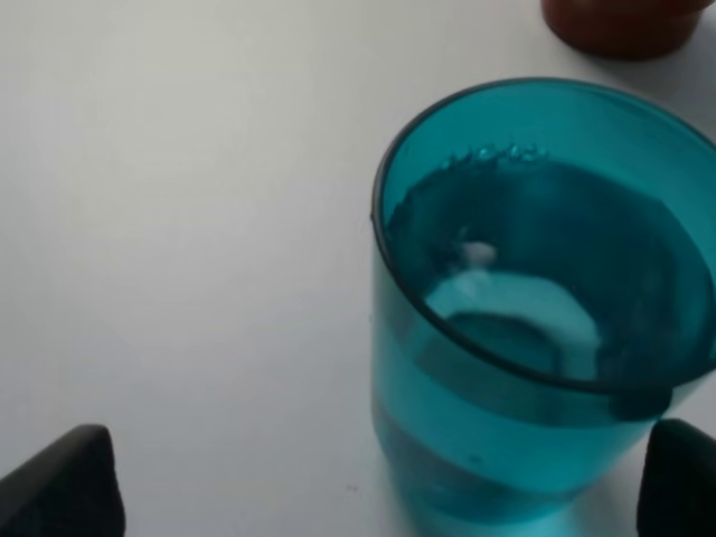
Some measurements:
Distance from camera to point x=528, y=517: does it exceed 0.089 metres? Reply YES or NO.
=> YES
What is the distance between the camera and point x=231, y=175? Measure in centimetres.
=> 25.4
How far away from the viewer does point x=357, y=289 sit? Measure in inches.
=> 9.0
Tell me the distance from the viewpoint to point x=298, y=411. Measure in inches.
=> 8.1
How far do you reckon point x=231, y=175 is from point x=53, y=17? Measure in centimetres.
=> 12.4
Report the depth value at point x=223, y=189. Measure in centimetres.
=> 25.0
